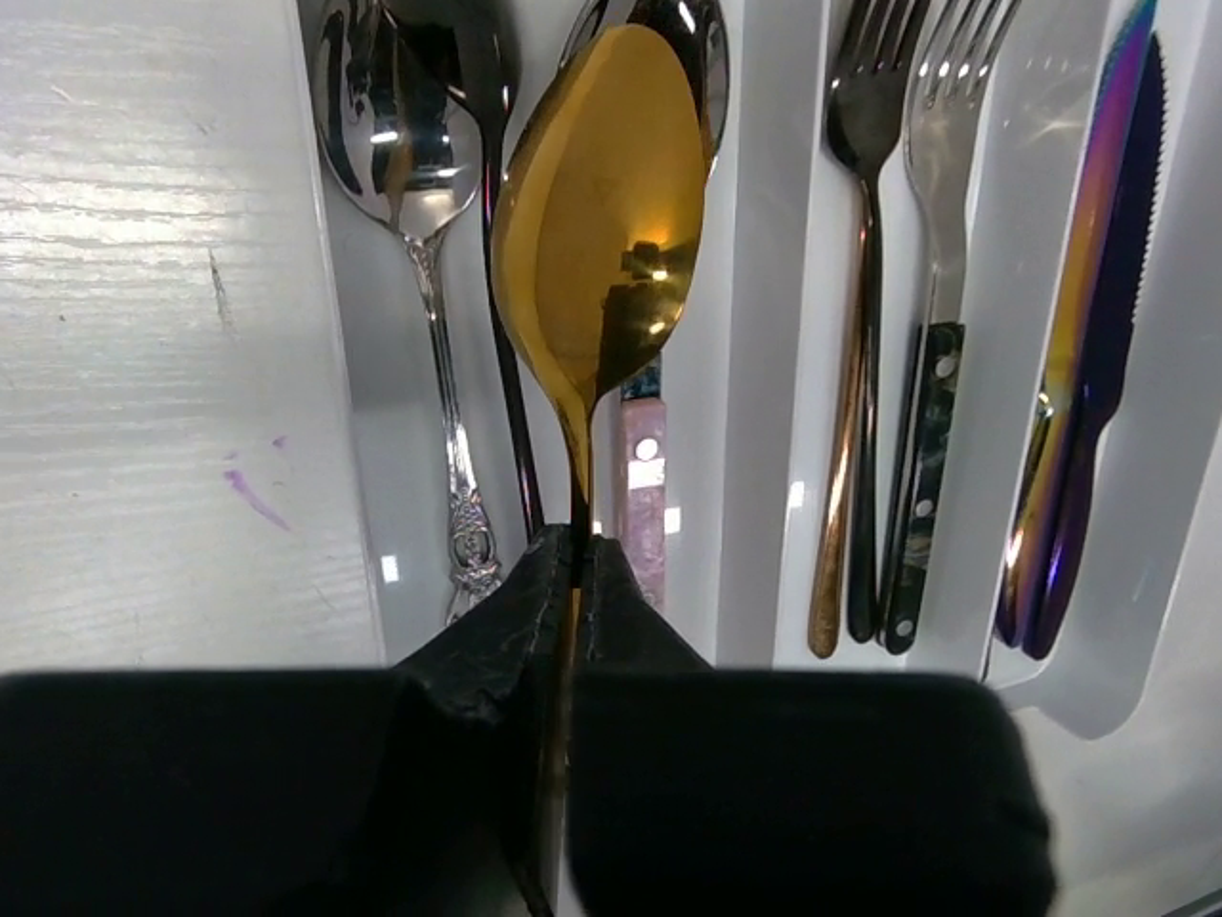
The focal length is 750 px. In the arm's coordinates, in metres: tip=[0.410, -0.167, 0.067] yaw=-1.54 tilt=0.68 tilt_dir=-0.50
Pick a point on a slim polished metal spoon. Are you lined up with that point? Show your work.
Slim polished metal spoon: pixel (401, 144)
Going straight down, the gripper lands at: (522, 484)
Gap right in the picture ≈ -0.026 m
Gap up in the picture ≈ 0.076 m
Picture right, in the arm's axes = (cos(yaw), sin(yaw)) = (cos(-1.54), sin(-1.54)) = (0.031, -1.000)
Picture up, in the arm's axes = (-sin(yaw), cos(yaw)) = (1.000, 0.031)
Move = gap right · picture right + gap up · picture up = -0.026 · (0.031, -1.000) + 0.076 · (1.000, 0.031) = (0.075, 0.028) m
Target = tip + move = (0.410, -0.167) + (0.075, 0.028) = (0.485, -0.139) m
Length of the move = √(0.075² + 0.028²) = 0.080 m
Lined up (within 0.02 m)? 0.080 ≥ 0.02, so no
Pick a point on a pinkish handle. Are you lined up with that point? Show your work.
Pinkish handle: pixel (642, 419)
Going straight down, the gripper lands at: (522, 484)
Gap right in the picture ≈ 0.030 m
Gap up in the picture ≈ 0.014 m
Picture right, in the arm's axes = (cos(yaw), sin(yaw)) = (cos(-1.54), sin(-1.54)) = (0.031, -1.000)
Picture up, in the arm's axes = (-sin(yaw), cos(yaw)) = (1.000, 0.031)
Move = gap right · picture right + gap up · picture up = 0.030 · (0.031, -1.000) + 0.014 · (1.000, 0.031) = (0.015, -0.030) m
Target = tip + move = (0.410, -0.167) + (0.015, -0.030) = (0.425, -0.197) m
Length of the move = √(0.015² + (-0.030)²) = 0.034 m
Lined up (within 0.02 m)? 0.034 ≥ 0.02, so no
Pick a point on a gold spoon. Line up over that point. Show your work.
Gold spoon: pixel (600, 214)
Going straight down, the gripper lands at: (522, 484)
Gap right in the picture ≈ -0.003 m
Gap up in the picture ≈ 0.063 m
Picture right, in the arm's axes = (cos(yaw), sin(yaw)) = (cos(-1.54), sin(-1.54)) = (0.031, -1.000)
Picture up, in the arm's axes = (-sin(yaw), cos(yaw)) = (1.000, 0.031)
Move = gap right · picture right + gap up · picture up = -0.003 · (0.031, -1.000) + 0.063 · (1.000, 0.031) = (0.063, 0.005) m
Target = tip + move = (0.410, -0.167) + (0.063, 0.005) = (0.473, -0.162) m
Length of the move = √(0.063² + 0.005²) = 0.063 m
Lined up before the move (within 0.02 m)? 0.063 ≥ 0.02, so no
